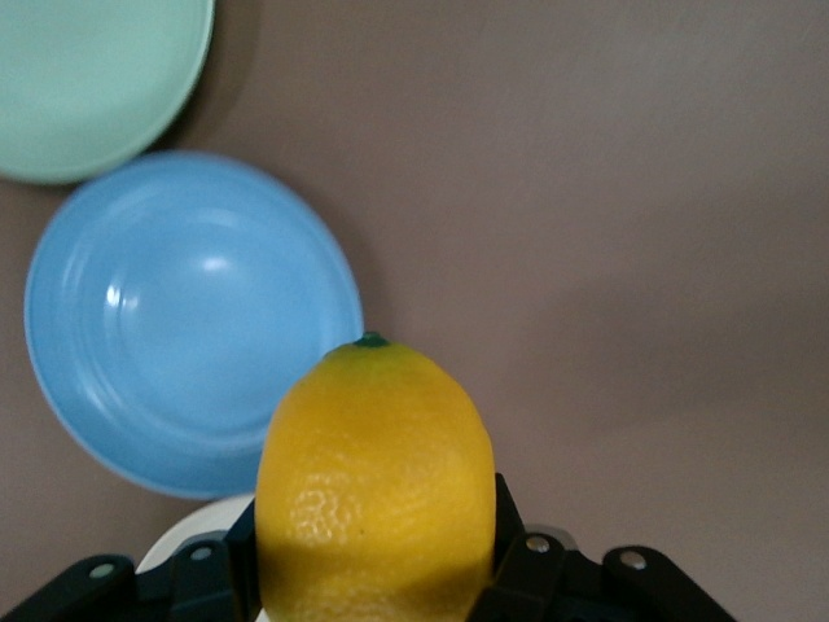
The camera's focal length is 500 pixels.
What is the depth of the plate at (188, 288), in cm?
28.7
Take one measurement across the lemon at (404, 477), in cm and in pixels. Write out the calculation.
True size ≈ 5.6 cm
Edge pixels: (258, 477), (494, 477)
Size in the image = 494 − 258 = 236 px
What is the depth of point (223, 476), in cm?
28.9
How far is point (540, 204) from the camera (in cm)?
28.0
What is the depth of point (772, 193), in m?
0.27
